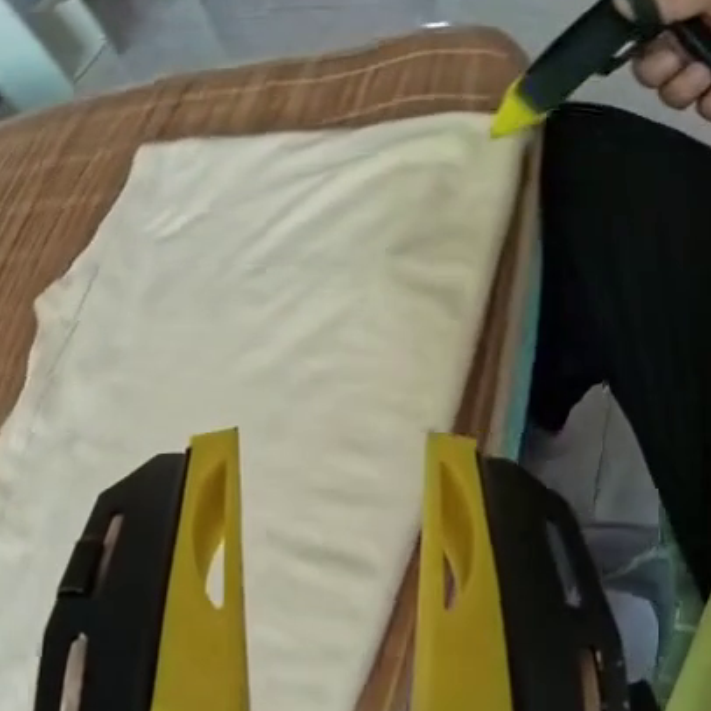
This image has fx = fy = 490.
Query: Which has the larger depth value, the point at (118,184) or the point at (79,386)?
Result: the point at (118,184)
Query: How far into the scene is the point at (626,291), counting from the camera?
Result: 40.0 centimetres
Query: Could you figure out which of the point at (473,324) and the point at (223,116) is farther away?
Result: the point at (223,116)
